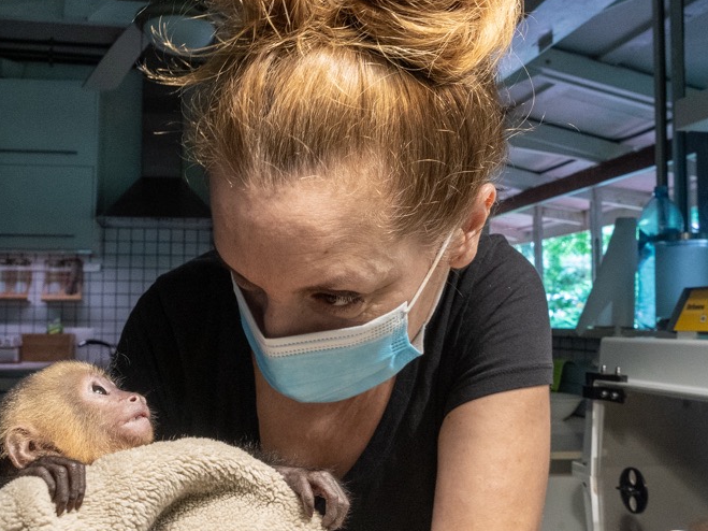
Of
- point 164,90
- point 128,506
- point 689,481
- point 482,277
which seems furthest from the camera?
point 164,90

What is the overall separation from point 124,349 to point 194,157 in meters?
0.37

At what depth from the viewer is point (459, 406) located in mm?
883

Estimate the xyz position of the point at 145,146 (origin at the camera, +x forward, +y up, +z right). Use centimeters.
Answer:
(528, 87, -152)

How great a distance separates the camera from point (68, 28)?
16.2 feet

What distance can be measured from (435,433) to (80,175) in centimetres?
426

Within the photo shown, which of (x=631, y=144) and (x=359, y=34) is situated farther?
(x=631, y=144)

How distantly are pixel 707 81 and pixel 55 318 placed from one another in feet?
13.4

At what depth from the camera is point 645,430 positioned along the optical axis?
4.79 feet

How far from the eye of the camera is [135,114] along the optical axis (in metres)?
5.41

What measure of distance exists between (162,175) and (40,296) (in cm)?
120

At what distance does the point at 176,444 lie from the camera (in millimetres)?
577

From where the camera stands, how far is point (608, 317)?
2.62m

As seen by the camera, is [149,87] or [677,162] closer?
[677,162]

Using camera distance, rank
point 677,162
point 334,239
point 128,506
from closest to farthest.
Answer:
point 128,506 → point 334,239 → point 677,162

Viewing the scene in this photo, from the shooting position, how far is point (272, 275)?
703 millimetres

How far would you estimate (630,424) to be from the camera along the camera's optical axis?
1492mm

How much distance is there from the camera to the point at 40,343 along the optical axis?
174 inches

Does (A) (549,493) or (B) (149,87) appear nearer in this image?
(A) (549,493)

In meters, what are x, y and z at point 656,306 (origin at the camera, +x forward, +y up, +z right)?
(2.18, -0.12, 0.84)

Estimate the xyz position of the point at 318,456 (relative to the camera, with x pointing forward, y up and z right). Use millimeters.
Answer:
(969, -250, -48)

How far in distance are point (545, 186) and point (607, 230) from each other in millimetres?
1243

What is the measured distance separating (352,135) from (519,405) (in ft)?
1.22
